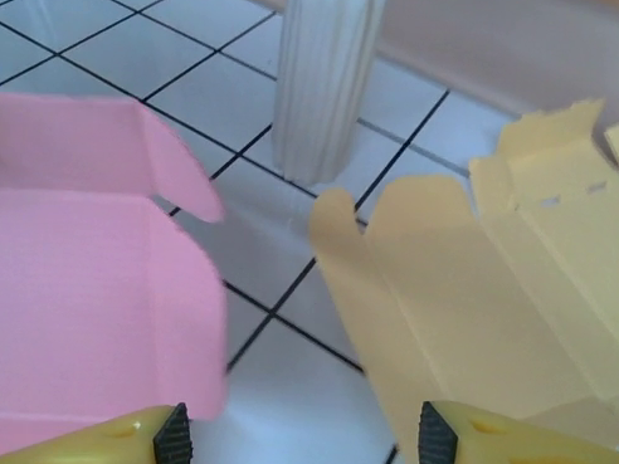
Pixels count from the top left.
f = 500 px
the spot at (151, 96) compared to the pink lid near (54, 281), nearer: the pink lid near (54, 281)
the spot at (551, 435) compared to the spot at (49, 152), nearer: the spot at (551, 435)
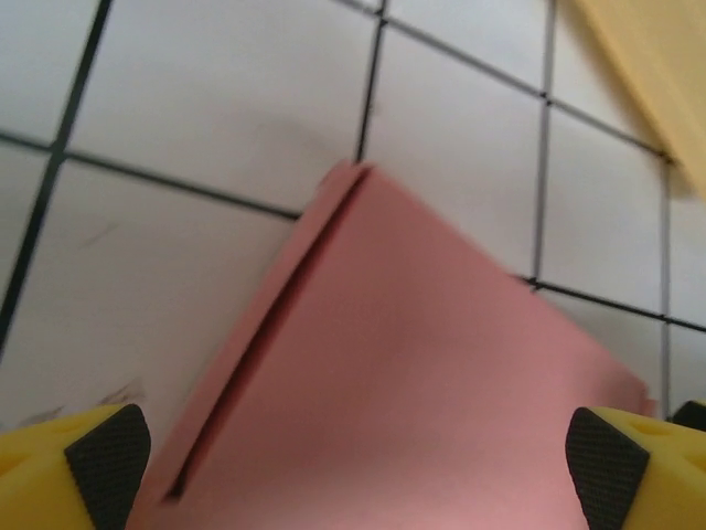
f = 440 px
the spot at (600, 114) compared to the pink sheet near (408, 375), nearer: the pink sheet near (408, 375)
